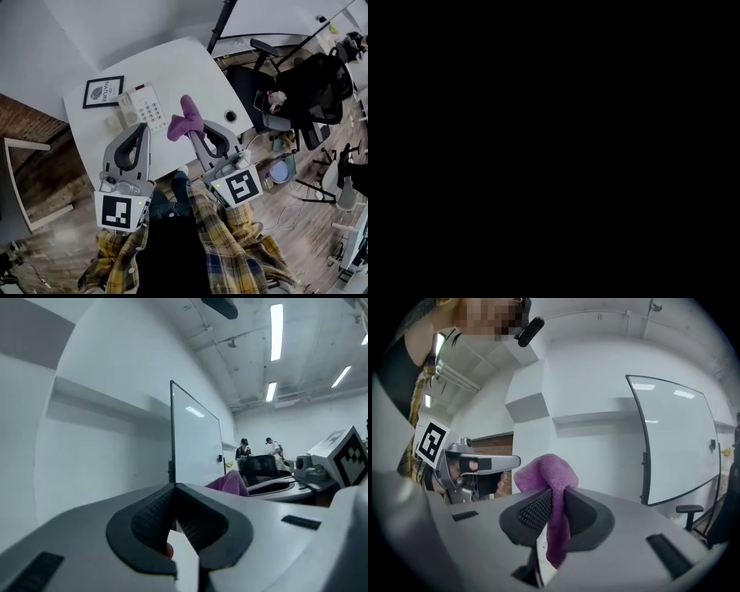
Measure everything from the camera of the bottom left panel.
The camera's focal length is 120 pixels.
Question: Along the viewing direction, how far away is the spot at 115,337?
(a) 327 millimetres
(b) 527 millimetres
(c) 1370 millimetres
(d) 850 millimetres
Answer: (b)

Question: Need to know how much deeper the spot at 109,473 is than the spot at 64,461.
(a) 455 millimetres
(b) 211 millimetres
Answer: (b)

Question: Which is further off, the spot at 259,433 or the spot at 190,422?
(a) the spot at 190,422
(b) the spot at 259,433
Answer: (b)

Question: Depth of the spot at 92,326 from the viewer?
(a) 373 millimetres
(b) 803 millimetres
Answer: (a)

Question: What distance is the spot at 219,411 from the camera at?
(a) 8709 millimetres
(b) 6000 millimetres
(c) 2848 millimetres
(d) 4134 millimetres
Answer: (c)

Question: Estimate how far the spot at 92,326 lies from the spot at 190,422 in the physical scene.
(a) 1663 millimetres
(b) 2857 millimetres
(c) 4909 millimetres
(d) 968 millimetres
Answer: (d)

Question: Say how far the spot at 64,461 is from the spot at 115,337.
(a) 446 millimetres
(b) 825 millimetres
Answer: (b)

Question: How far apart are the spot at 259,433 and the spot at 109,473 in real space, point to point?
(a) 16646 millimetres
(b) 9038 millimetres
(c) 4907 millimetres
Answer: (c)

